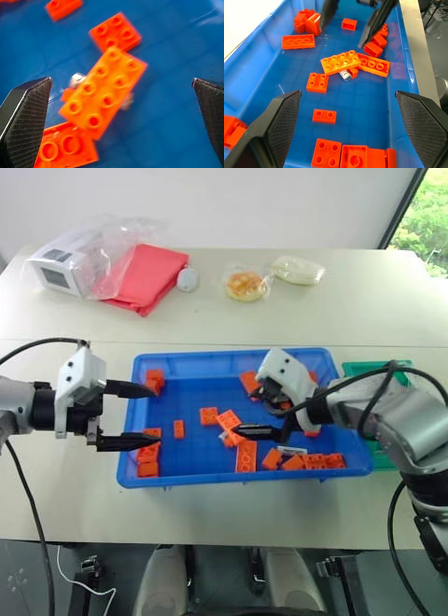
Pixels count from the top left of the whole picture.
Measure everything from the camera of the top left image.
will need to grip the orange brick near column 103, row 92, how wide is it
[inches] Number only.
1.2
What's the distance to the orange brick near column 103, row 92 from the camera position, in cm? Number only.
14.5
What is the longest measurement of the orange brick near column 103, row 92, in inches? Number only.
2.5
